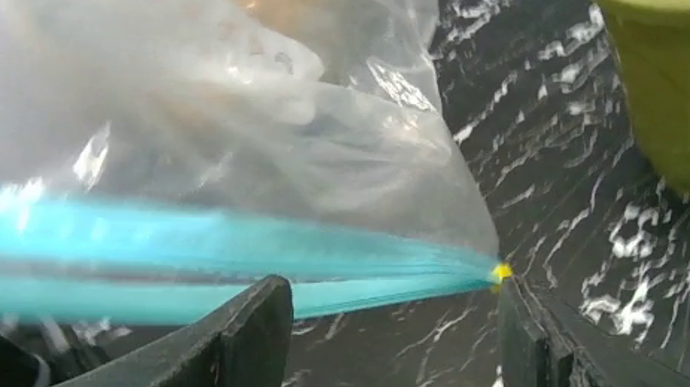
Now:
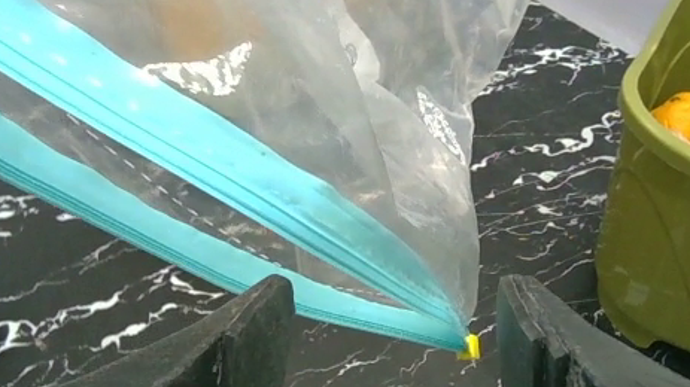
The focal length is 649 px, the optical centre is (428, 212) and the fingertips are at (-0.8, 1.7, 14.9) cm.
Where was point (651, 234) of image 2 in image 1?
[668, 97]
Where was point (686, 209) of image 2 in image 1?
out of view
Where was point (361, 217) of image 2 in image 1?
[273, 228]
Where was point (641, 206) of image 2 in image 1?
[646, 73]
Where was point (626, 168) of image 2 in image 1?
[618, 43]
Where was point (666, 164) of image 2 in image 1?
[647, 24]
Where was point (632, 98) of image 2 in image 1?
out of view
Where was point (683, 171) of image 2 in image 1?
[666, 25]
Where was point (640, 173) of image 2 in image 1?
[631, 42]
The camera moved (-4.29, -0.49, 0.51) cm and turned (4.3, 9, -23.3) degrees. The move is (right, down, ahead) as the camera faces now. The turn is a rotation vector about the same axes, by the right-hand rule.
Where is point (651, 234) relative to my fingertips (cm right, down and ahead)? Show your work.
In image 1: (668, 97)
Lens distortion: small
Corrected for the turn = (668, 97) rotated by (-4.3, -9, 23.3) degrees = (574, 228)
Parallax in x = 574 - 651 = -77 px
Pixels from centre = 574 - 428 = 146 px
Depth = (focal length · move right - pixels from centre · move ahead) / parallax = (649 · (-4.29) - 146 · 0.51) / (-77) = (-2784.21 - 74.46) / (-77) = -2858.67 / (-77) = 37.1 cm
Right of the camera = (x - centre x) · depth / focal length = (651 - 428) · 37.1 / 649 = 12.7 cm
Down from the camera = (y - centre y) · depth / focal length = (234 - 212) · 37.1 / 649 = 1.3 cm
Offset = (right, down, depth) - fingertips = (12.7, 1.3, 37.1) - (-0.8, 1.7, 14.9) = (13.5, -0.4, 22.2) cm
Between the fingers? no
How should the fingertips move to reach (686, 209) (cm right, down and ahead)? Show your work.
In image 1: out of view, so can't triangulate
Estimated depth ≈ 34.5 cm
Right of the camera = (x - centre x) · depth / focal length = (686 - 428) · 34.5 / 649 = 13.7 cm
Down from the camera = (y - centre y) · depth / focal length = (209 - 212) · 34.5 / 649 = -0.2 cm
Offset = (right, down, depth) - fingertips = (13.7, -0.2, 34.5) - (-0.8, 1.7, 14.9) = (14.5, -1.9, 19.6) cm
Between the fingers? no
